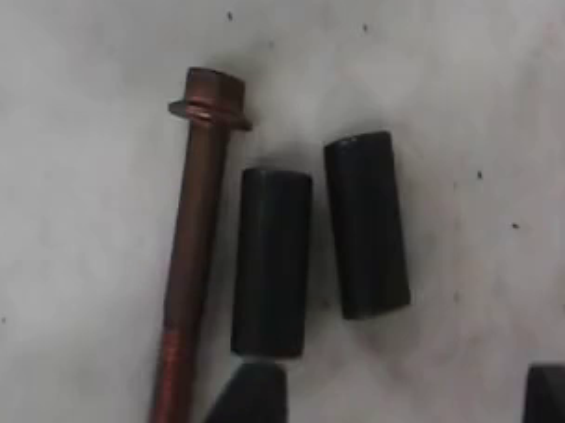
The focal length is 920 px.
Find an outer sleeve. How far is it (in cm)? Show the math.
Position in the image: (367, 223)
Opposite edges: (355, 136), (378, 314)
Apparent size = √((378 − 355)² + (314 − 136)²) = 179 px
Real size ≈ 4.1 cm
Distance from the camera = focal length × real size / apparent size = 920 × 4.1 / 179 = 21.1 cm
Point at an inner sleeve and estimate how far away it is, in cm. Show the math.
Position in the image: (272, 258)
Opposite edges: (236, 261), (310, 266)
Apparent size = √((310 − 236)² + (266 − 261)²) = 74 px
Real size ≈ 1.6 cm
Distance from the camera = focal length × real size / apparent size = 920 × 1.6 / 74 = 19.9 cm
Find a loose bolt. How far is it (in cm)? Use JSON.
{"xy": [194, 275], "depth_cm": 20.4}
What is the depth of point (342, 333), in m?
0.214
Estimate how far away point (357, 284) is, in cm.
20.6
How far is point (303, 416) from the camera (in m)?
0.213
